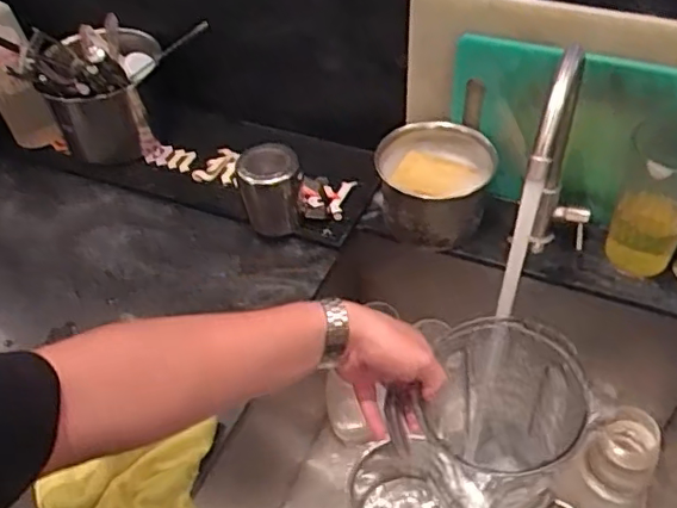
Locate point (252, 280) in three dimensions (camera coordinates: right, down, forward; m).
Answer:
(-0.100, 0.031, 0.800)

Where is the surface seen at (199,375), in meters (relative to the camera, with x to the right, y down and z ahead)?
(-0.104, 0.091, 0.519)

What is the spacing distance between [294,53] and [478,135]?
0.852 feet

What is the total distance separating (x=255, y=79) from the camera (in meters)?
0.933

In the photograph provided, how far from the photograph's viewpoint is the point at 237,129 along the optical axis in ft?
3.252

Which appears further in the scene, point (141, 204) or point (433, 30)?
point (141, 204)

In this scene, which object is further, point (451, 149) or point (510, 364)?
point (451, 149)

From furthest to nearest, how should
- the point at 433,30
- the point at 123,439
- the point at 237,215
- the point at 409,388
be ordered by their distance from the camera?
the point at 237,215 > the point at 433,30 > the point at 409,388 > the point at 123,439

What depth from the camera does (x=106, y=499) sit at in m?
0.606

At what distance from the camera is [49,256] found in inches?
33.49

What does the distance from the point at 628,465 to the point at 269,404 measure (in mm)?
501

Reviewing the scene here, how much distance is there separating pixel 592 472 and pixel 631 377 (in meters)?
0.143

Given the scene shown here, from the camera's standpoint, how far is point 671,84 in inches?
27.36

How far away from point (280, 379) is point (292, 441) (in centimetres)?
49.2

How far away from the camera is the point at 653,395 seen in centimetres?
91.8

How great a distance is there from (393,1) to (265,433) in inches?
24.01

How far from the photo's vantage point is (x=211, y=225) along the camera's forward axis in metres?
0.873

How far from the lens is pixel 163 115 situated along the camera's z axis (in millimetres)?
970

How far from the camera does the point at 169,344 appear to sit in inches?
20.03

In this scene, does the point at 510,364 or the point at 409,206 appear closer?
the point at 510,364

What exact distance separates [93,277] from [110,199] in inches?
5.20

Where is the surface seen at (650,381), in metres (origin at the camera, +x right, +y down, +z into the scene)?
(0.413, 0.168, 0.914)

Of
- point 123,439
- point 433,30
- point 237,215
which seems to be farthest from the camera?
point 237,215
